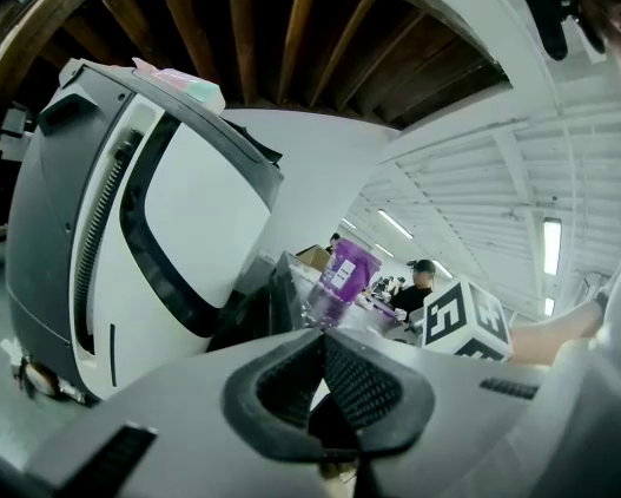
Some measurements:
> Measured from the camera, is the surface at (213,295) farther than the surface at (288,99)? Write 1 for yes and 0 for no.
0
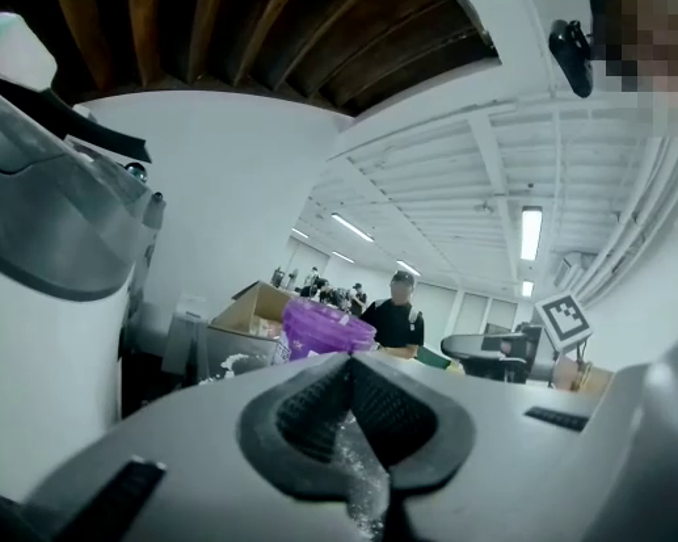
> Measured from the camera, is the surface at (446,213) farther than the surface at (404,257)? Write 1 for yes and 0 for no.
0
